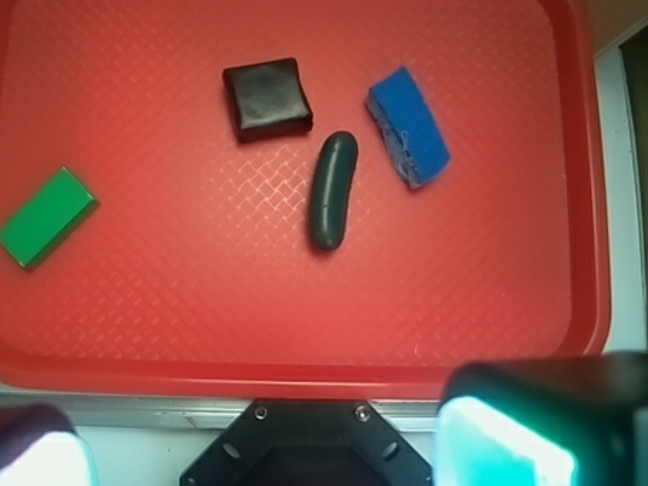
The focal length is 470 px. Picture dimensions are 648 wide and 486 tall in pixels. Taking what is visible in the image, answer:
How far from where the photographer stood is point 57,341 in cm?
26.8

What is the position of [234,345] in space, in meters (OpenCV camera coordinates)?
(-0.054, 0.063, 0.283)

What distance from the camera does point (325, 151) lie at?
0.938 feet

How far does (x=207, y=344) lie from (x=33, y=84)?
0.671 ft

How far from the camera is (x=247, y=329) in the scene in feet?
0.934

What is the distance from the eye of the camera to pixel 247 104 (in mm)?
280

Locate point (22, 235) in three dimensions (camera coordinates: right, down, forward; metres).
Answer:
(-0.181, -0.005, 0.262)

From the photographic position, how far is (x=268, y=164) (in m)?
0.300

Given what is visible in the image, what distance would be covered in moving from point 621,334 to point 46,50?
42.5 centimetres

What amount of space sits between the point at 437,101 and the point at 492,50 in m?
0.055

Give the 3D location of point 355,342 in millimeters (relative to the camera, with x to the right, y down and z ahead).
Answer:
(20, 62, 292)

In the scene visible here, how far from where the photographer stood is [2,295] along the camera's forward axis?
267 mm

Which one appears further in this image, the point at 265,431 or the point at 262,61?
the point at 262,61

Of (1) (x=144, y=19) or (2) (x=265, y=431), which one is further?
(1) (x=144, y=19)

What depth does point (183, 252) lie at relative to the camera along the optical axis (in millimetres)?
286

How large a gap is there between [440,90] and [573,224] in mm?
123

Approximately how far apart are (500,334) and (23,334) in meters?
0.299

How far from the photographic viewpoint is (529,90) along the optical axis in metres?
0.330

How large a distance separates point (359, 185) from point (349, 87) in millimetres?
66

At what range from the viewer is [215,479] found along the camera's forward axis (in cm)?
25.2
